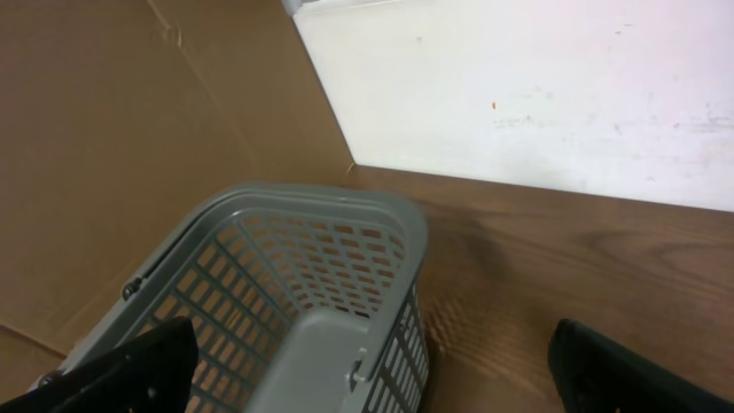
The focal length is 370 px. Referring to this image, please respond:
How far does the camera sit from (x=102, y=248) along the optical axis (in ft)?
1.60

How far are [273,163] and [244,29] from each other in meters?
0.23

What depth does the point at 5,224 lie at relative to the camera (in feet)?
1.33

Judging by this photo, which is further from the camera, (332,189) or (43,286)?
(43,286)

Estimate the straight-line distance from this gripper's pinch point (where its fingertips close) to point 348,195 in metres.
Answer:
0.30

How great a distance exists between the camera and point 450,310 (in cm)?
56.9

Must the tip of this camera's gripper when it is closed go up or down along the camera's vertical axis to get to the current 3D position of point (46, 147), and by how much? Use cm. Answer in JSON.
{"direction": "up", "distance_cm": 10.2}

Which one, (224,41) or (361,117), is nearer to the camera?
(224,41)

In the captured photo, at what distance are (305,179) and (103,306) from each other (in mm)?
411

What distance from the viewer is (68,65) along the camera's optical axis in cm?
42.6

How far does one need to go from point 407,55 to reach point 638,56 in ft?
1.07

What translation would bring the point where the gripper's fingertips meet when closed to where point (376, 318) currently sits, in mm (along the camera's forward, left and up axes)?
(183, -6, -49)

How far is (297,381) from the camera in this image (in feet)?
1.78

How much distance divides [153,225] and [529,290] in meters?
0.56

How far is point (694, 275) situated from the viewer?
491 mm

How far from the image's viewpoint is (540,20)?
487 mm

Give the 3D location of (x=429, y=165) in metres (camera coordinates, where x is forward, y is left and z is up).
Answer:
(0.791, -0.127, 0.088)

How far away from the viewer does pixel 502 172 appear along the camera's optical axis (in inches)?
27.63

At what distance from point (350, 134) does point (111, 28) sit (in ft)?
1.59

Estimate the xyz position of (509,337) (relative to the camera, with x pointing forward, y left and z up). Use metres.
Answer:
(0.513, -0.194, -0.180)

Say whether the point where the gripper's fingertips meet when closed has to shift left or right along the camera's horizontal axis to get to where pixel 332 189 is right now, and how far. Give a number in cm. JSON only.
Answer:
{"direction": "left", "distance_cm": 4.0}

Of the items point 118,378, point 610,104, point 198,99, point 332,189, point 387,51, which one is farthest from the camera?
point 387,51

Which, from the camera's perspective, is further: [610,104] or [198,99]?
[198,99]

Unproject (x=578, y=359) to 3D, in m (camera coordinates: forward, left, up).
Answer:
(0.082, -0.046, -0.034)

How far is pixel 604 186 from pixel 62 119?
30.51 inches

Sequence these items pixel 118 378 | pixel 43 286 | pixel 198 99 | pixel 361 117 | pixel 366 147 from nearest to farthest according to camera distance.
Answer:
1. pixel 118 378
2. pixel 43 286
3. pixel 198 99
4. pixel 361 117
5. pixel 366 147

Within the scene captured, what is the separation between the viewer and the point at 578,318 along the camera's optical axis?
501 mm
